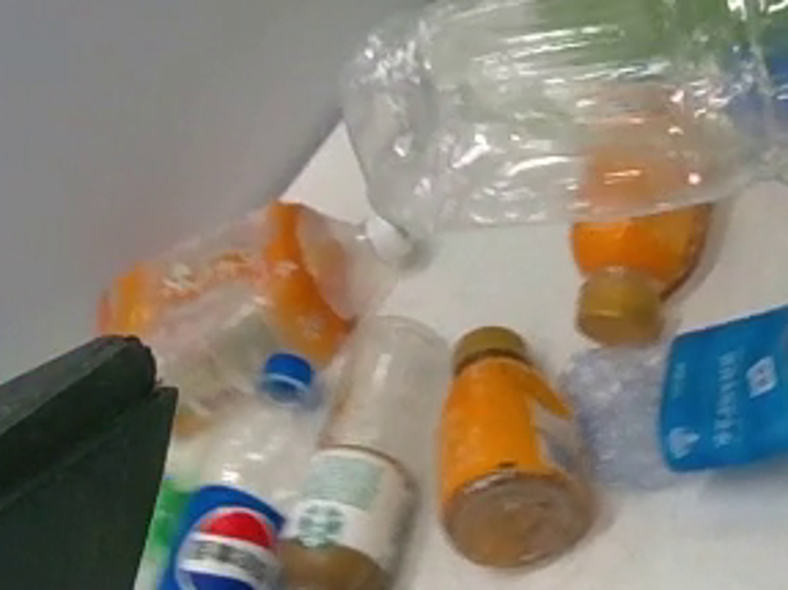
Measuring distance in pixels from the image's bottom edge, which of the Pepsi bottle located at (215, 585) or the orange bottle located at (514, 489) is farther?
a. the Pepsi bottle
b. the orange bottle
b
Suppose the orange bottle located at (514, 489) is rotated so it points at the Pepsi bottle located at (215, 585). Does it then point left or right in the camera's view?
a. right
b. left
b
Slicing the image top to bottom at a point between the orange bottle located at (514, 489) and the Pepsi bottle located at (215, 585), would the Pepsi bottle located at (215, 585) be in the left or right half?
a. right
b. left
b
